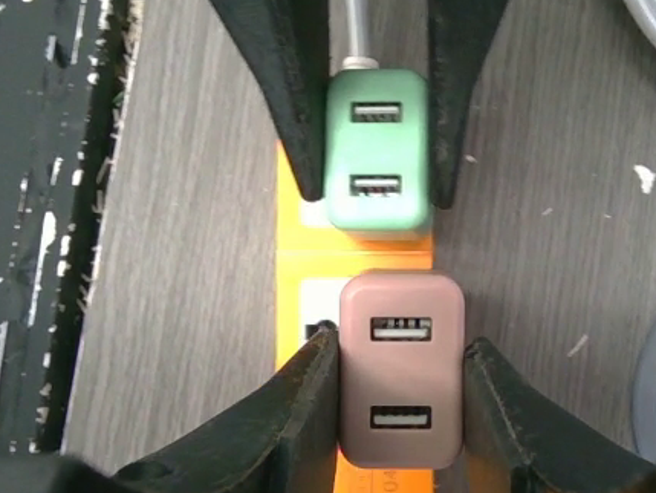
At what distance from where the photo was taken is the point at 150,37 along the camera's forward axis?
0.834 feet

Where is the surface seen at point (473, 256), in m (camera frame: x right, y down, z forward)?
(0.052, 0.004, 0.231)

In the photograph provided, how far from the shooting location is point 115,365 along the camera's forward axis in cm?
24.6

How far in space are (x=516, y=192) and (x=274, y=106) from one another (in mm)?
115

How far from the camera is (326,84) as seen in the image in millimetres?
164

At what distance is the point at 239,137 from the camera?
0.808ft

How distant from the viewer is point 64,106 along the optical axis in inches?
10.05

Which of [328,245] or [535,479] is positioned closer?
[535,479]

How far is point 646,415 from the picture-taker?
201 millimetres

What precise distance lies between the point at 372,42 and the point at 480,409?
0.165 metres

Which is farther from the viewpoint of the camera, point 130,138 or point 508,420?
point 130,138

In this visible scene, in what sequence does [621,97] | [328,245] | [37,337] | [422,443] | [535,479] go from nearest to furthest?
[535,479] → [422,443] → [328,245] → [621,97] → [37,337]

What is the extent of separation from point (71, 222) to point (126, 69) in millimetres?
59

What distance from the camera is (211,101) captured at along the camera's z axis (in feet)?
0.816

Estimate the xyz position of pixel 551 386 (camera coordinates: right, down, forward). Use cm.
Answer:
(7.9, 4.9, 22.4)

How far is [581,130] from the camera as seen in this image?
22.9 centimetres

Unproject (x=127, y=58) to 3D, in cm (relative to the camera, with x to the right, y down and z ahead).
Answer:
(-7.2, -6.9, 25.6)

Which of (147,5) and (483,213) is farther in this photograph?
(147,5)

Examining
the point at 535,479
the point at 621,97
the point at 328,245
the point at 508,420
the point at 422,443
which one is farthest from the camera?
the point at 621,97

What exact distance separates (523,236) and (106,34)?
0.169 m

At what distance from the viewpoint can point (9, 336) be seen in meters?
0.251

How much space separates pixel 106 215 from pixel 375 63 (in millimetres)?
111

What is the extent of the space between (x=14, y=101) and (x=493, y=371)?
21.5 cm
